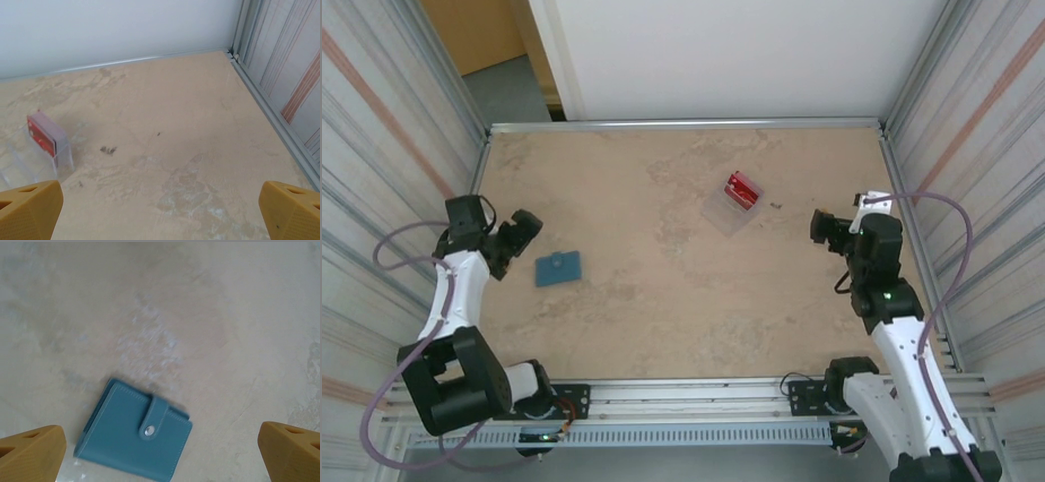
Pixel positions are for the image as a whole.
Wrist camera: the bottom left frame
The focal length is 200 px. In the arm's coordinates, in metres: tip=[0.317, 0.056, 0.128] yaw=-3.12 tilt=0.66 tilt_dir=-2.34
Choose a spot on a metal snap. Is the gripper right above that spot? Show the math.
Metal snap: at (148, 430)
Going straight down, the gripper lands at: (108, 397)
Gap right in the image ≈ 0.037 m
Gap up in the image ≈ -0.035 m
Image right, in the arm's axes = (cos(yaw), sin(yaw)) = (cos(-3.12), sin(-3.12)) = (-1.000, -0.022)
Image up, in the arm's axes = (-sin(yaw), cos(yaw)) = (0.022, -1.000)
Move = gap right * image right + gap up * image up = 0.037 * (-1.000, -0.022) + (-0.035) * (0.022, -1.000) = (-0.038, 0.034) m
New position = tip + move = (0.317, 0.056) + (-0.038, 0.034) = (0.279, 0.090) m
Length of the move = sqrt((-0.038)^2 + 0.034^2) = 0.051 m
Lined up (within 0.02 m)? 0.051 >= 0.02, so no
